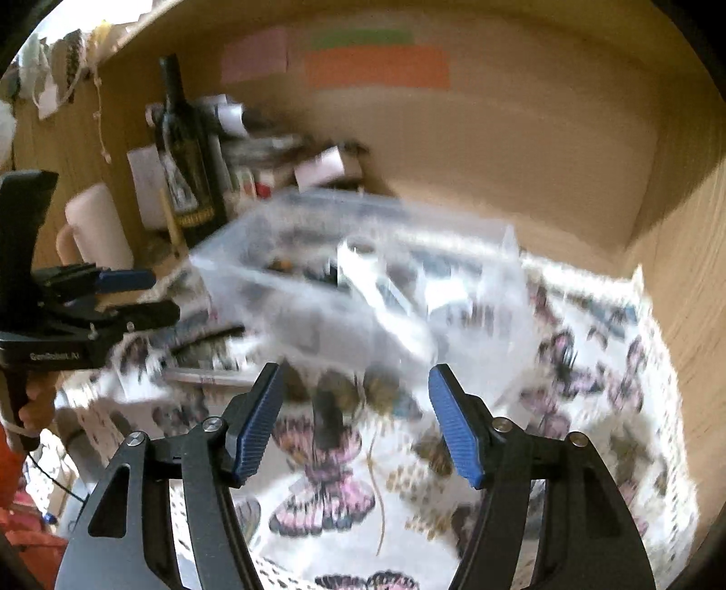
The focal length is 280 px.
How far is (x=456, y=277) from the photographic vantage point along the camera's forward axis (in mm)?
296

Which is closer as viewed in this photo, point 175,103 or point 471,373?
point 471,373

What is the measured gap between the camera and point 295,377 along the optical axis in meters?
0.21

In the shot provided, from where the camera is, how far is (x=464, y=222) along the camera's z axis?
0.26 m

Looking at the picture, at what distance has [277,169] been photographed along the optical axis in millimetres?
328

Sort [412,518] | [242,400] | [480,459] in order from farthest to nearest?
[412,518] > [242,400] > [480,459]

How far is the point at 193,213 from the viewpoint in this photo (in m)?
0.31

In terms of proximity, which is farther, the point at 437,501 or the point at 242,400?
the point at 437,501

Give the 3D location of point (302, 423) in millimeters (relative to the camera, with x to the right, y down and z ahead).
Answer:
(-36, 85, 179)

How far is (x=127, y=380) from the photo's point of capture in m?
0.19

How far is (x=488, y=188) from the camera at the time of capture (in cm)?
33.2

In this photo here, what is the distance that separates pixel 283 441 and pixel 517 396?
177mm

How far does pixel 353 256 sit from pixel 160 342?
0.687ft

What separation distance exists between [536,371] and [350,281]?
18.7 cm

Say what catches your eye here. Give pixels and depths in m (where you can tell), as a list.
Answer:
- pale mug (91, 226)
- dark wine bottle (186, 154): 0.263 m

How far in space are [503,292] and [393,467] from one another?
21.5 centimetres

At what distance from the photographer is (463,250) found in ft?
1.07

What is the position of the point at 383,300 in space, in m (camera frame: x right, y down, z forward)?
(0.024, 0.000, 0.238)
